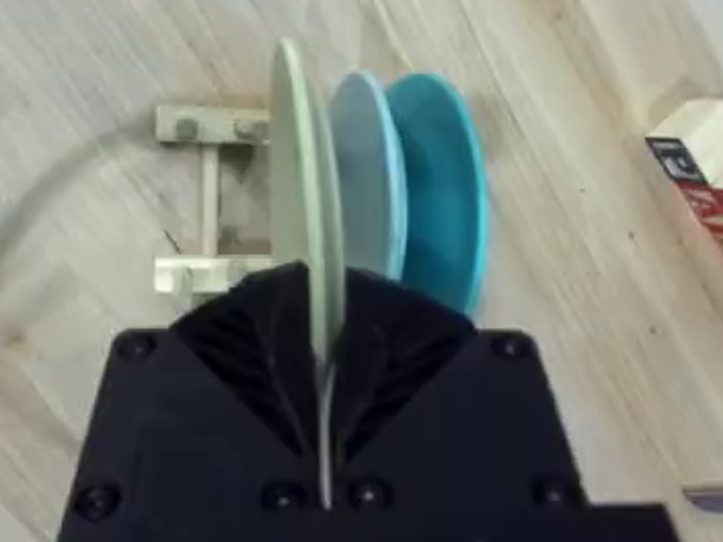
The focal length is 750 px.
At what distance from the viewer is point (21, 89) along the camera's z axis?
1.040 ft

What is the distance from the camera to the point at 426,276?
282 millimetres

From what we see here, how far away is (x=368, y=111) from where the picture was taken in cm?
25.6

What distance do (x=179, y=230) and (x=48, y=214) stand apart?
0.192ft

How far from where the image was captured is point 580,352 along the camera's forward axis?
0.404 meters

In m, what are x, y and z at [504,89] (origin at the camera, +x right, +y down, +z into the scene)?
(0.069, -0.089, 0.368)

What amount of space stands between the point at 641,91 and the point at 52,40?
11.19 inches

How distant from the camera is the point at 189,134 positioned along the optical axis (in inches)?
12.60

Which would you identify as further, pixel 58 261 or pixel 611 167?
pixel 611 167

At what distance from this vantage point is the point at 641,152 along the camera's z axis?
0.391 meters

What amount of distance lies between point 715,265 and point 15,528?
37.8 cm

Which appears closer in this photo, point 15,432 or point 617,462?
point 15,432

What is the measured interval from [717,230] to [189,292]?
0.887 ft

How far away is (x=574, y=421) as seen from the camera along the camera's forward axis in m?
0.410

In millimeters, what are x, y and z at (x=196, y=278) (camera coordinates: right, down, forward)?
(-74, 3, 334)

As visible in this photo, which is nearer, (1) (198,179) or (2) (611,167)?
(1) (198,179)

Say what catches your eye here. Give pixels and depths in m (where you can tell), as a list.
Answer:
- light blue plate [360, 167]
- cream plate [292, 167]
- rack [202, 208]: 0.338 m
- darker teal plate [446, 185]: 0.269 m

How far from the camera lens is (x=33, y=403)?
0.344 metres
